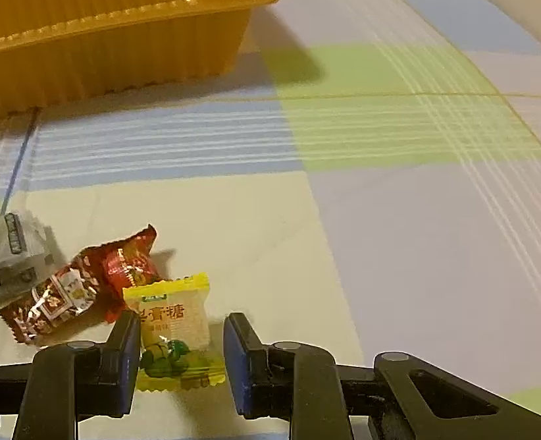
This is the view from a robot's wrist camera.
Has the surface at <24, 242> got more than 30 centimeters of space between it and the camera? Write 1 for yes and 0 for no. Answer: 0
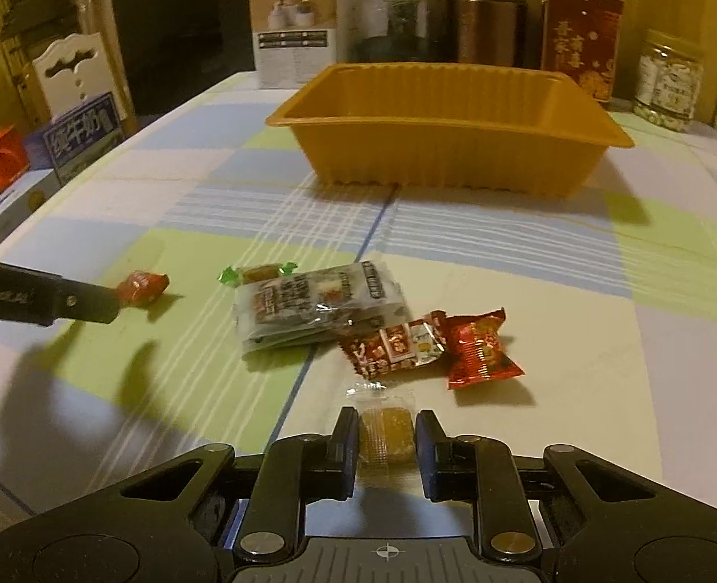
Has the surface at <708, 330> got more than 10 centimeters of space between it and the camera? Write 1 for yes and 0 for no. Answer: 1
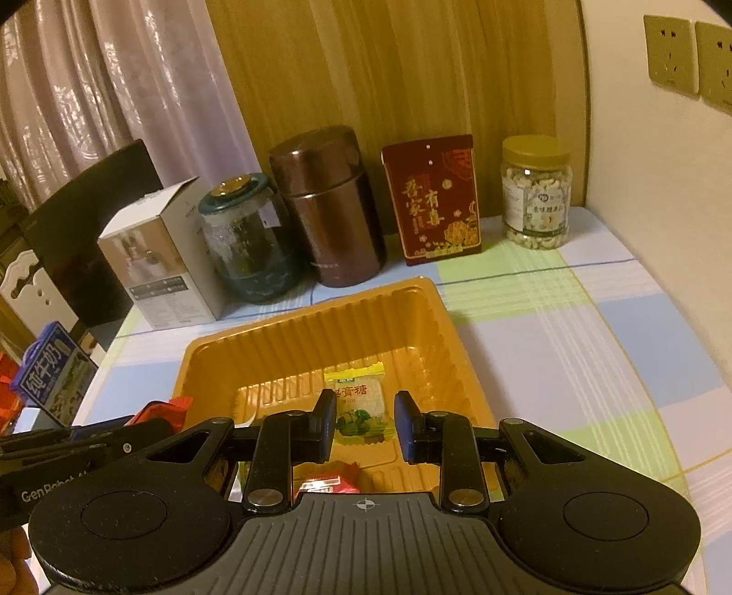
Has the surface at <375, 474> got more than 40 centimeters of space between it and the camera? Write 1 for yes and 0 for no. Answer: 0
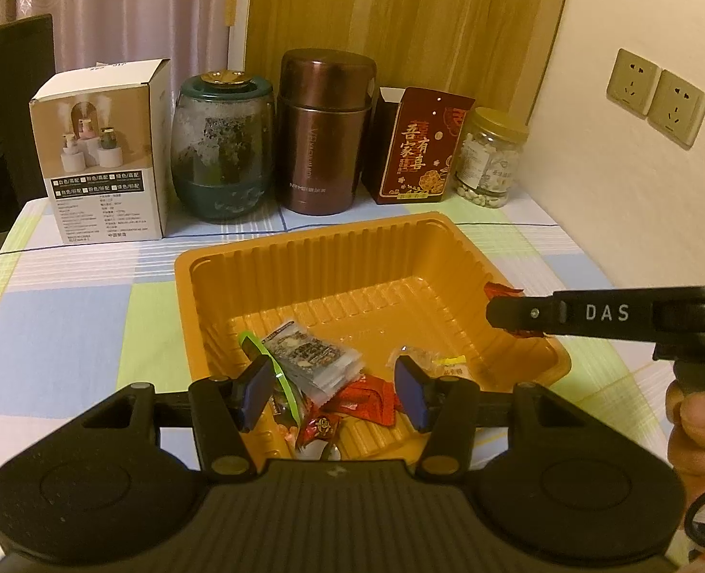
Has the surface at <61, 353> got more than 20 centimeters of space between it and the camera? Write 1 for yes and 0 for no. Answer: 1
